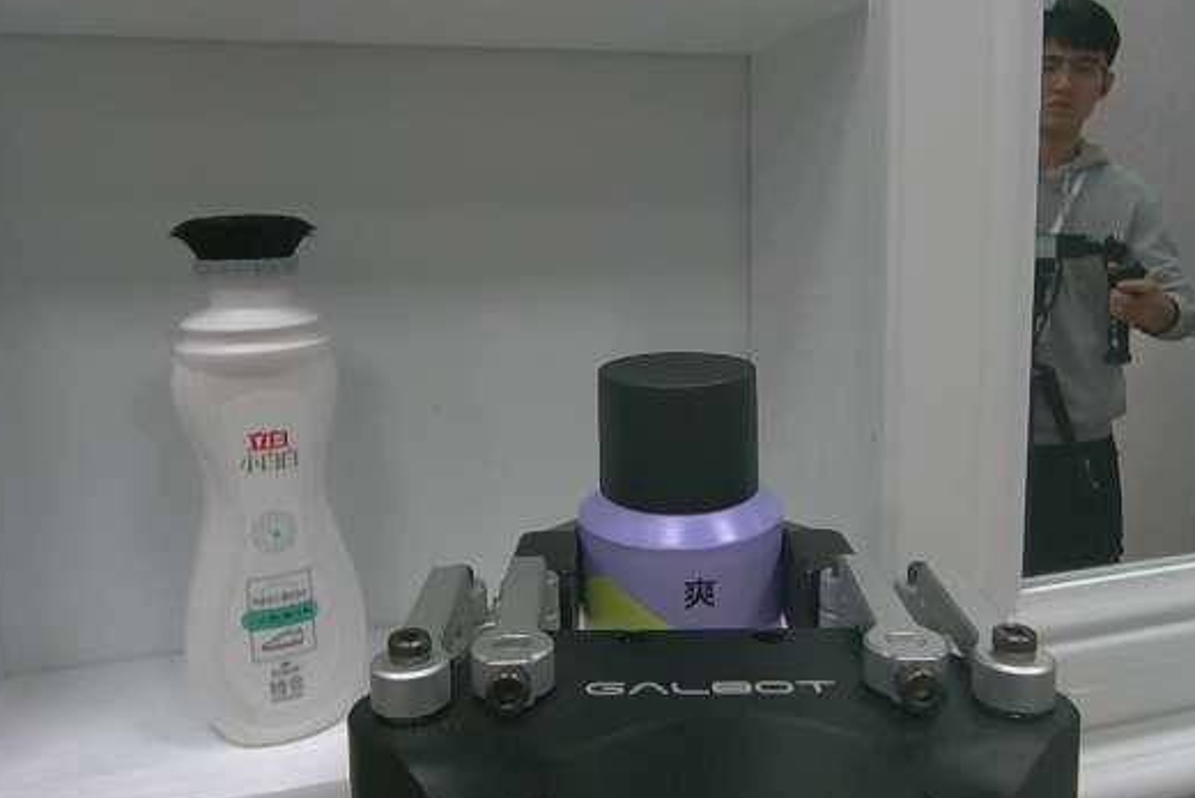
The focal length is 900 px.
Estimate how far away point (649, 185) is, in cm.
33.2
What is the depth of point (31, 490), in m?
0.29
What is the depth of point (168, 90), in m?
0.28
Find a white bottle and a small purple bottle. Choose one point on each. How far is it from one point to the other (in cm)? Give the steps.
White bottle: at (263, 493), depth ≈ 24.0 cm
Small purple bottle: at (683, 536), depth ≈ 17.6 cm
Offset in the image plane ≈ 10.9 cm
Depth offset = 24.0 − 17.6 = 6.4 cm
Straight-line distance = √(offset in the image plane² + depth offset²) = √(10.9² + 6.4²) = 12.6 cm
